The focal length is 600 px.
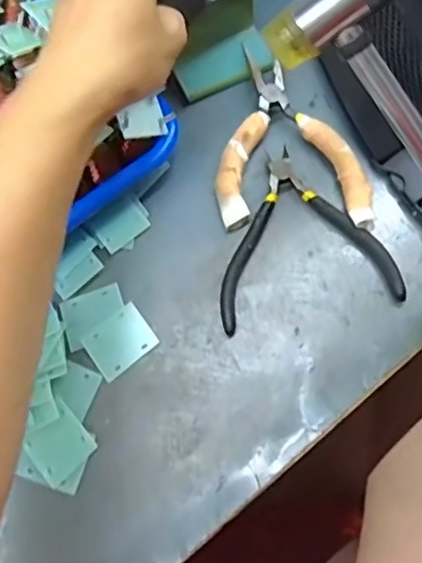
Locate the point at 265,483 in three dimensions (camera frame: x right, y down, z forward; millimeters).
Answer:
(28, 99, 330)

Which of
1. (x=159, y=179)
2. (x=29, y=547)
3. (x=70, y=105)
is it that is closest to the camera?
(x=70, y=105)

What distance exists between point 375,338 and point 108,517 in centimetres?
16.7

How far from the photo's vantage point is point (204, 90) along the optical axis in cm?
38.5

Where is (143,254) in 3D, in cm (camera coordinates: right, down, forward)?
(-4.0, -1.8, 36.4)

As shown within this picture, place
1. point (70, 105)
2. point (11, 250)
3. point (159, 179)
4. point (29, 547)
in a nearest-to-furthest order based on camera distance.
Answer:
point (11, 250), point (70, 105), point (29, 547), point (159, 179)

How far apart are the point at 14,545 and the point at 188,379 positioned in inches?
4.53

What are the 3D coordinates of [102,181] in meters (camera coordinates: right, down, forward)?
(-0.065, -0.061, 0.358)

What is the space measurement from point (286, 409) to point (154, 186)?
151mm

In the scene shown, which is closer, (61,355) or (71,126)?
(71,126)

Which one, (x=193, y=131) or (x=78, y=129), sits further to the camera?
(x=193, y=131)

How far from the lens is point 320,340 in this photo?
0.346 meters

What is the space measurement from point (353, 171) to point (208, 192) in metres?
0.090

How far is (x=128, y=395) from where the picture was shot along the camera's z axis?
0.347 m

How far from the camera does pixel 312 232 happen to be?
14.19 inches

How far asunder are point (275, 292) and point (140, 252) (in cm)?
8.4

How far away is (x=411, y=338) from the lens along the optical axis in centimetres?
34.5

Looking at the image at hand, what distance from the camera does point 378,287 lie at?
1.153ft

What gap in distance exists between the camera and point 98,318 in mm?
355

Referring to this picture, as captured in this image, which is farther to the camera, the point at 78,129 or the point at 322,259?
the point at 322,259

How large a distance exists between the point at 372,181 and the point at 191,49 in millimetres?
149

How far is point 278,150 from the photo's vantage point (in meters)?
0.370

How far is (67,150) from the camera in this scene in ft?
0.828
